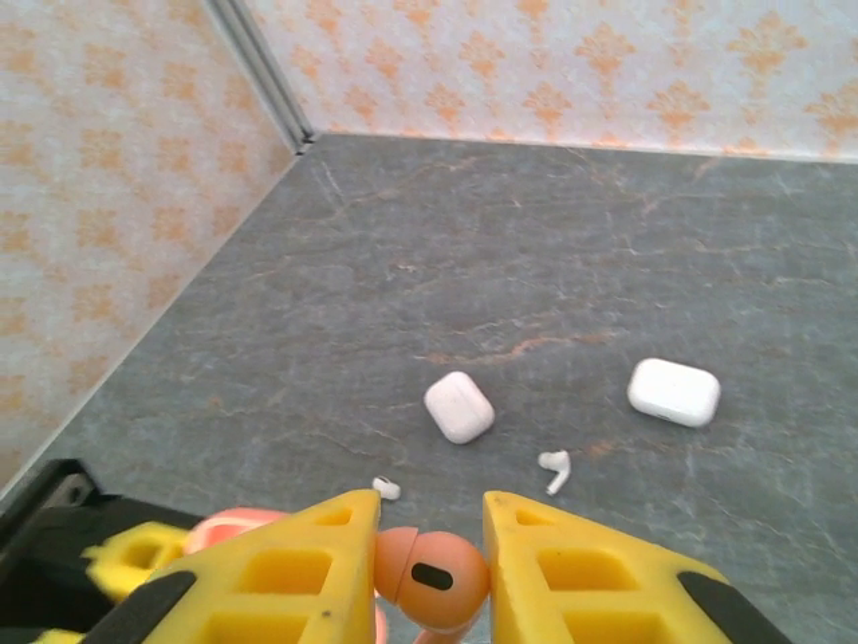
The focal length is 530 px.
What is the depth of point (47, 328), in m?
0.626
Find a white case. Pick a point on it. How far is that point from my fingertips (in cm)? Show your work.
Where the fingertips would meet: pixel (436, 514), depth ~ 9.3 cm
White case: pixel (675, 392), depth ~ 37.8 cm
Forward = object depth - fingertip depth = 37.8 - 9.3 = 28.5 cm
Right of the fingertips ~ 17.4 cm
Down from the fingertips ~ 1.9 cm
Distance = sqrt(forward**2 + right**2 + down**2) = sqrt(28.5**2 + 17.4**2 + 1.9**2) = 33.4 cm
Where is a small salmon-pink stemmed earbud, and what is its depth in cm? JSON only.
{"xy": [431, 573], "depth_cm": 8.1}
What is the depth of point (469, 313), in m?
0.505
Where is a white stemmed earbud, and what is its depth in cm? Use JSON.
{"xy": [555, 462], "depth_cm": 38.2}
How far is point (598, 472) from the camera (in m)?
0.379
